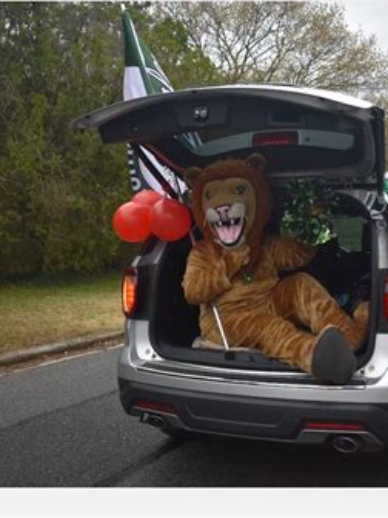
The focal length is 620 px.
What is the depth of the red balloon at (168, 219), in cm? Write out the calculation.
Endpoints: (168, 197), (168, 242)
True size ≈ 27.0 cm
Apparent size = 242 − 197 = 45 px
Depth = focal length × true size / apparent size = 620 × 27.0 / 45 = 372.0 cm
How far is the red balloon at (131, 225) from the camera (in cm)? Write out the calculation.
Endpoints: (131, 201), (131, 243)
True size ≈ 25.9 cm
Apparent size = 243 − 201 = 42 px
Depth = focal length × true size / apparent size = 620 × 25.9 / 42 = 382.3 cm
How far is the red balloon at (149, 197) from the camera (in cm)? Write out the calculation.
Endpoints: (131, 200), (163, 195)
True size ≈ 20.7 cm
Apparent size = √((163 − 131)² + (200 − 195)²) = 32 px
Depth = focal length × true size / apparent size = 620 × 20.7 / 32 = 401.1 cm
